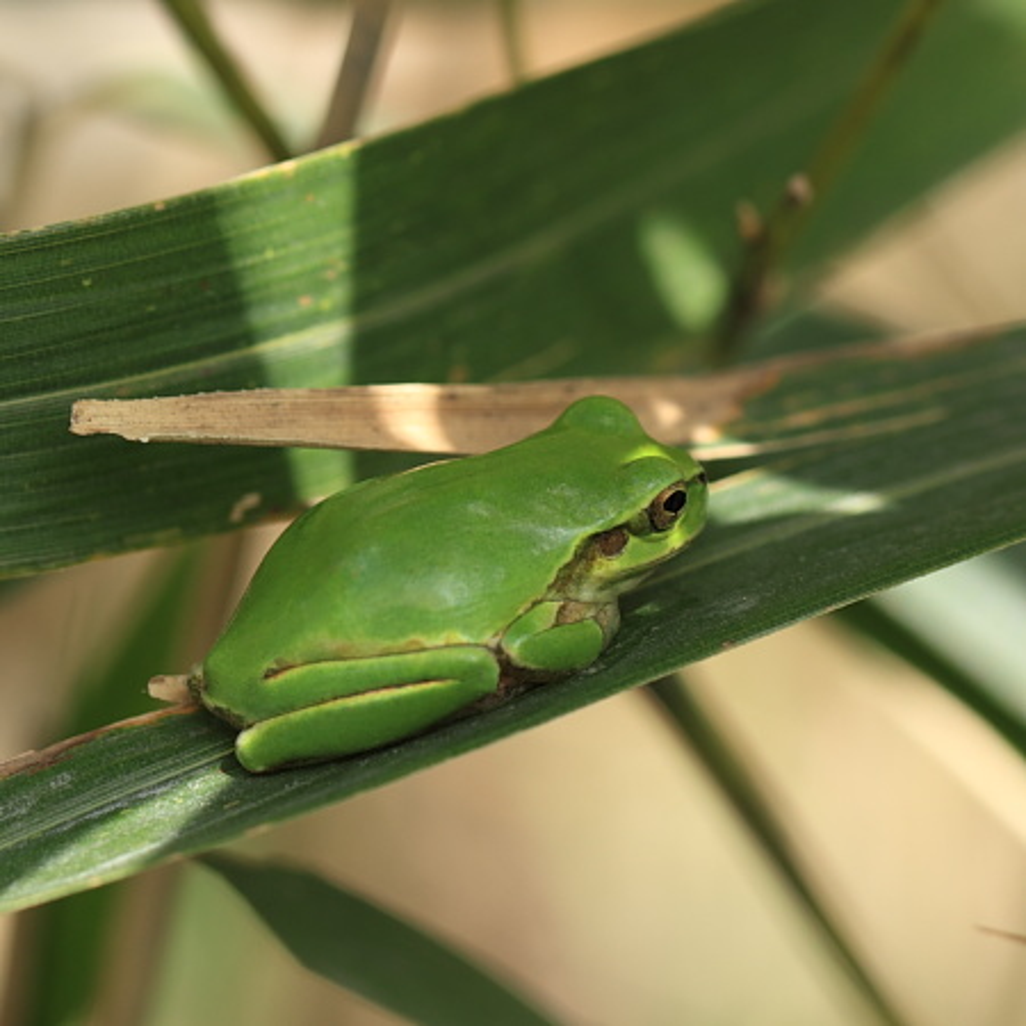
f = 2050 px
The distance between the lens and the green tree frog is 132 mm.
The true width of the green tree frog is 16 mm.
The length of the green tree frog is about 35 mm.
